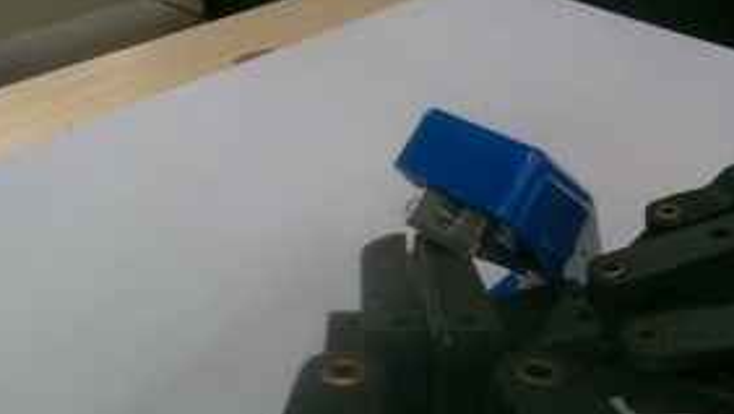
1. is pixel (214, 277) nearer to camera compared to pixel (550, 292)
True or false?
False.
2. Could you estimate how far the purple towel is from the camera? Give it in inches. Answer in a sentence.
I can't answer that: there isn't a purple towel in the photo.
